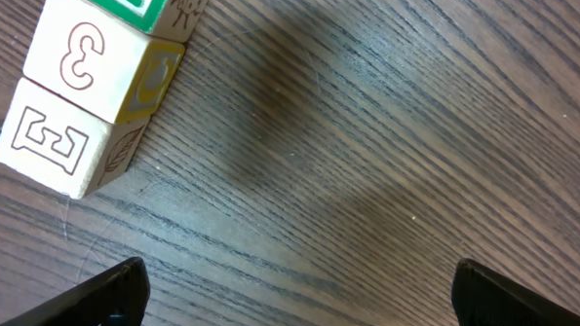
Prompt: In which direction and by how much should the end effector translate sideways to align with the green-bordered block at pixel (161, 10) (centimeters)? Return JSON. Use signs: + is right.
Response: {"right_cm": -3.9}

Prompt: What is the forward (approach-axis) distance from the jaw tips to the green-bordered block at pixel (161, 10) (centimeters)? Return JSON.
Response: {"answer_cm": 2.7}

